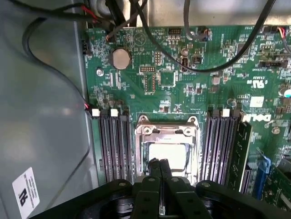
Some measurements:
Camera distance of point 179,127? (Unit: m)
0.204 meters
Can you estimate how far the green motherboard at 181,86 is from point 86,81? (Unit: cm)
10.7 centimeters
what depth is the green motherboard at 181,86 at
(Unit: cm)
19.4 centimeters
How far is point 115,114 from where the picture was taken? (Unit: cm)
19.2 centimeters
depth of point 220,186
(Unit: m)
0.100 meters
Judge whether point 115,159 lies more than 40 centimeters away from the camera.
no
